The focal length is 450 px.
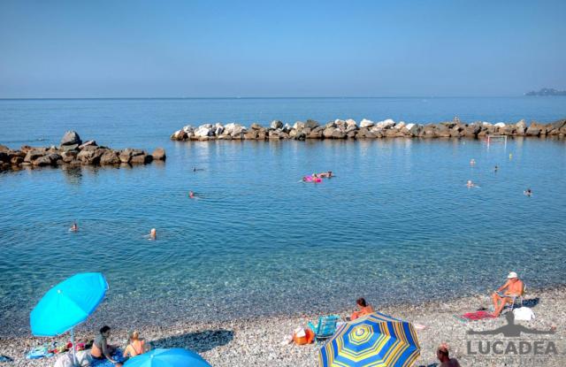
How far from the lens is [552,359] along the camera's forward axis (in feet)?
47.7

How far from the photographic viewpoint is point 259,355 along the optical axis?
1574 cm

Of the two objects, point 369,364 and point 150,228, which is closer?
point 369,364

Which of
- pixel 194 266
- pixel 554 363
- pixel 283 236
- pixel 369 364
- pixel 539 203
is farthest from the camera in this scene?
pixel 539 203

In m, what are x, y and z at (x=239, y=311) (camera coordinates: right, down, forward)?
(-2.00, 5.86, 20.58)

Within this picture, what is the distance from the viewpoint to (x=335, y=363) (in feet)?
37.3

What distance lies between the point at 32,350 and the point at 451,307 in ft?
56.8

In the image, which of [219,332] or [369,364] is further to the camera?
[219,332]

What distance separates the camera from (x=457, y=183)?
47.1 metres

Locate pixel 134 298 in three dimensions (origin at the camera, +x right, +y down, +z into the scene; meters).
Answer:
(-7.29, 5.66, 22.16)

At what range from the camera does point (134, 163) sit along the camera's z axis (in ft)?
205

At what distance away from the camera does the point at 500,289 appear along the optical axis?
18.7 meters

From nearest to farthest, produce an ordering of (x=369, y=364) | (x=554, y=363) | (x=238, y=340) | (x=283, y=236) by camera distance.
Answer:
(x=369, y=364)
(x=554, y=363)
(x=238, y=340)
(x=283, y=236)

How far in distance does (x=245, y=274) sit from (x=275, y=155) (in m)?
45.0

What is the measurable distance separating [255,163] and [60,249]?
1382 inches

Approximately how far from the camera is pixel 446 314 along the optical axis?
61.6 ft

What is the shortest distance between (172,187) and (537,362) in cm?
3916

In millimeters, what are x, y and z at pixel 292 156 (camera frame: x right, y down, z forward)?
(1376, -3932, 66750)

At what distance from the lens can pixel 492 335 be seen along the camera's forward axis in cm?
1630

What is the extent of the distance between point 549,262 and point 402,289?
985 centimetres

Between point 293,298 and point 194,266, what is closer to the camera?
point 293,298

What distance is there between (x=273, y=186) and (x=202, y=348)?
3108cm

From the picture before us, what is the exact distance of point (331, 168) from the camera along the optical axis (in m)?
56.5
